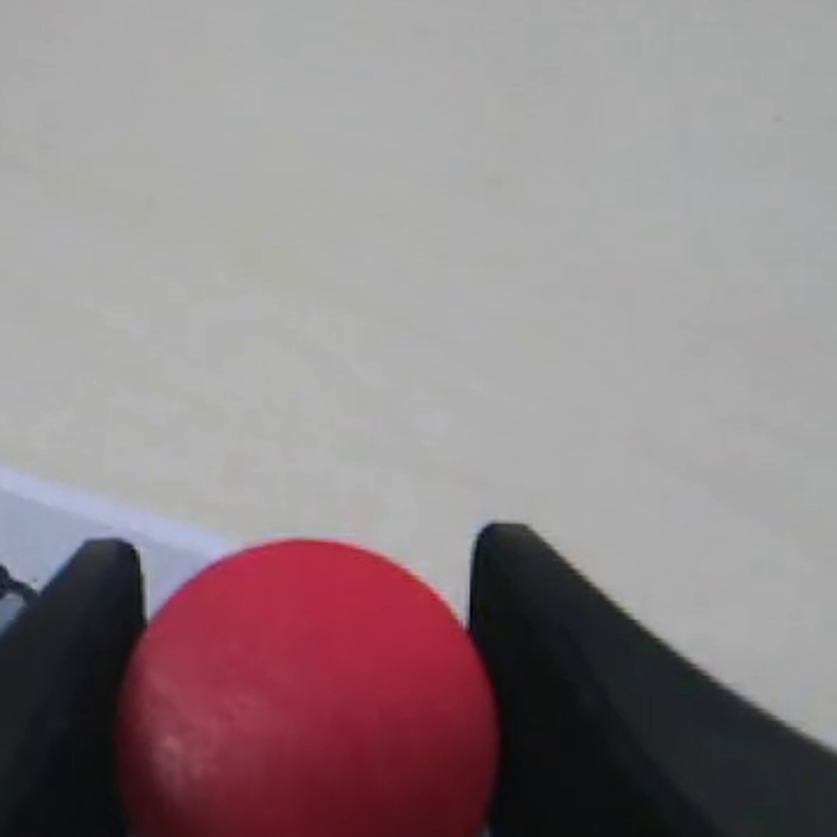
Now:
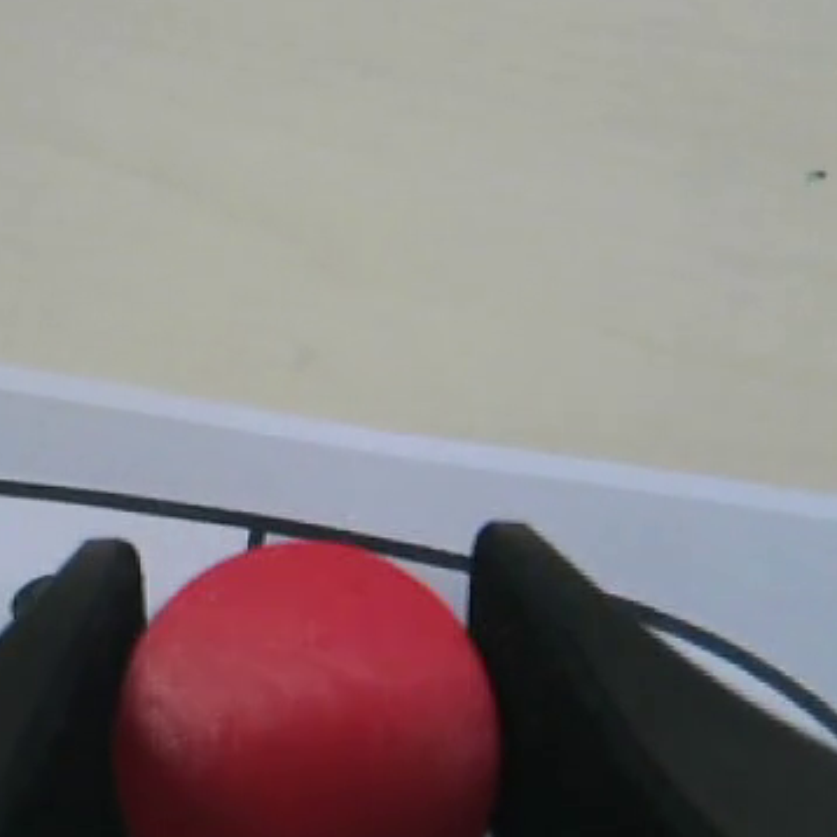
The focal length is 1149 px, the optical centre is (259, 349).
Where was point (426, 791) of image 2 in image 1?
moved
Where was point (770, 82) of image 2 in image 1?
out of view
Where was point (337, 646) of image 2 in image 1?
moved
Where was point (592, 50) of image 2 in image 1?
out of view
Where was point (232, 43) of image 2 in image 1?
[809, 371]
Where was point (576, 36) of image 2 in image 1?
out of view
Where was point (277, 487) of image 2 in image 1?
out of view
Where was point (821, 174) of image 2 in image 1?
out of view
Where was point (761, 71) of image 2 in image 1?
out of view
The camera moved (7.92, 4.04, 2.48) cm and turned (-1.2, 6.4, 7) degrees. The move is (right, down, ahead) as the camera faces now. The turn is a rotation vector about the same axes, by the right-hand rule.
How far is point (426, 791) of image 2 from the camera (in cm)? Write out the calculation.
In image 1: it moved, so can't triangulate
Depth ≈ 9.5 cm
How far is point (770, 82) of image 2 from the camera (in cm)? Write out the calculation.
In image 1: out of view, so can't triangulate
Depth ≈ 18.6 cm
